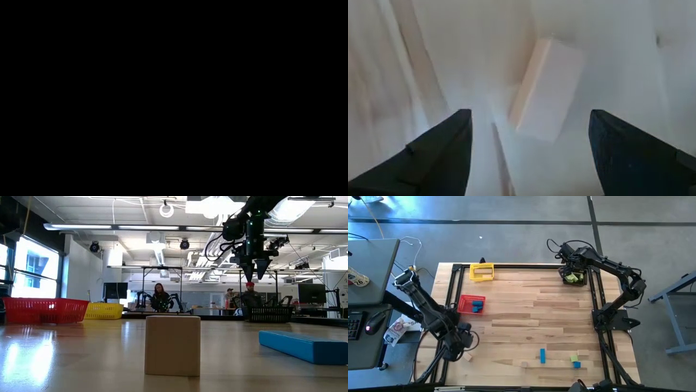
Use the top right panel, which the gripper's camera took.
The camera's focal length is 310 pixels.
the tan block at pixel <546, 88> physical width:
40 millimetres.
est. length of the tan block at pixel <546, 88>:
73 millimetres.
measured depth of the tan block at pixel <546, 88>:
225 millimetres.
